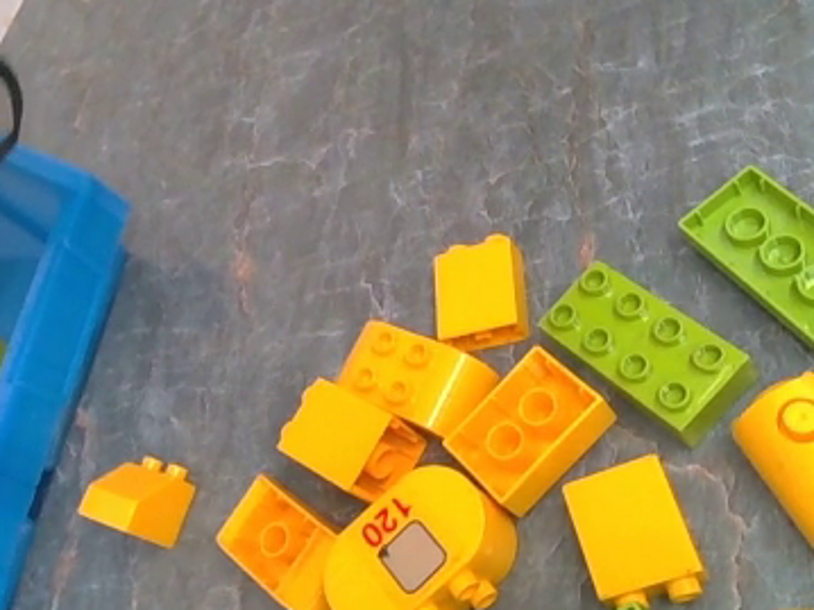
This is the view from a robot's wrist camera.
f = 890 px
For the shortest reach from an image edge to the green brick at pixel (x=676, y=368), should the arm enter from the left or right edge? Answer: right
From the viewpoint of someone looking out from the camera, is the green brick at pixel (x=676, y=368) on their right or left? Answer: right
